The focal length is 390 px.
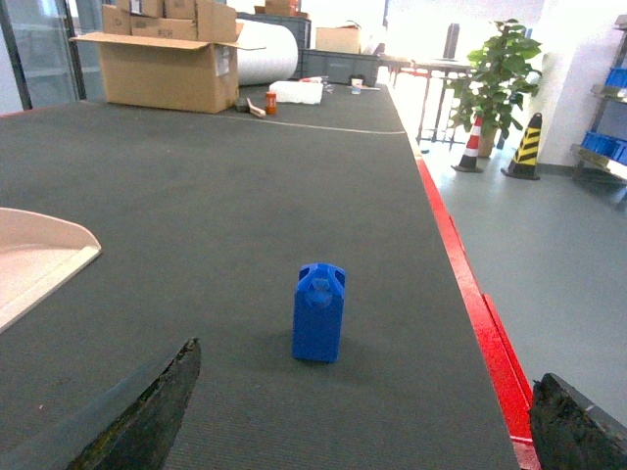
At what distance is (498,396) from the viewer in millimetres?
336

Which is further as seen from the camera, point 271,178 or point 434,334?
point 271,178

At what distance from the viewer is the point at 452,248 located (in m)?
0.62

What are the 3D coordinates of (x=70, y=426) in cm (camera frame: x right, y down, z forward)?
(-4.2, 3.1, 6.6)

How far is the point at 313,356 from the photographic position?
362mm

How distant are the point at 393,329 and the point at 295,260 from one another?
0.18 m

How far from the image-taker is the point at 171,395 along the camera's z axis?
84mm

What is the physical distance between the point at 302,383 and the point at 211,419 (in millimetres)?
83

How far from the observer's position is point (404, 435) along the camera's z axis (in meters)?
0.32

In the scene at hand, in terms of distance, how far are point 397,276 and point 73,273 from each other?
0.41 m

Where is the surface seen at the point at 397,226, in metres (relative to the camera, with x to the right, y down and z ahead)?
(0.138, -0.028, 0.712)

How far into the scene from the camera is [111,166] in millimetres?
835

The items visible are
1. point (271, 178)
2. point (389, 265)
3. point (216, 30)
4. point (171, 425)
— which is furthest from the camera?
point (216, 30)

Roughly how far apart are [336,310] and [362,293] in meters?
0.19

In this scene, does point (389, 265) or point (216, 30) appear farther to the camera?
point (216, 30)

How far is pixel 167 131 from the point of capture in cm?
105.6

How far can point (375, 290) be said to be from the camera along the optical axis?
512mm

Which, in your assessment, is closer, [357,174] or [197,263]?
[197,263]

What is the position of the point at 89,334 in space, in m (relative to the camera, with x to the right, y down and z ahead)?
(-0.233, 0.093, 0.392)

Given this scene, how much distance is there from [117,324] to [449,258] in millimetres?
454

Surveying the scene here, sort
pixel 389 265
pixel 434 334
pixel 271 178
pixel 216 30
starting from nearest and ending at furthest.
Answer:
1. pixel 434 334
2. pixel 389 265
3. pixel 271 178
4. pixel 216 30

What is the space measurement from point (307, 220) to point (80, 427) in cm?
64.1

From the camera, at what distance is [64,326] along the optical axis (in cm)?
39.7
